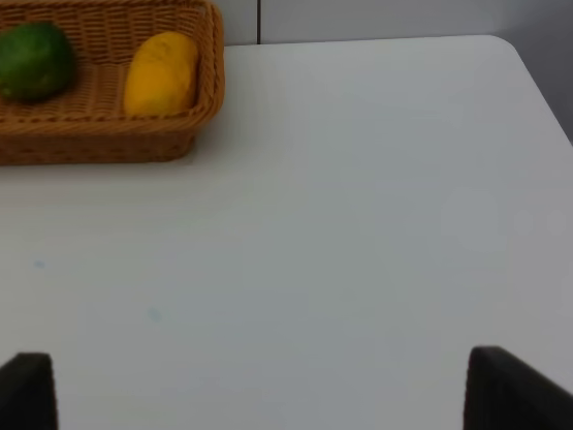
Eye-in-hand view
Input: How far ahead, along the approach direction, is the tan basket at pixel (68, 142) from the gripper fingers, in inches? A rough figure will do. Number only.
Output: 15
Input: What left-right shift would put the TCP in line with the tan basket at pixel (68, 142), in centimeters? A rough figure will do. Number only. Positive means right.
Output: -14
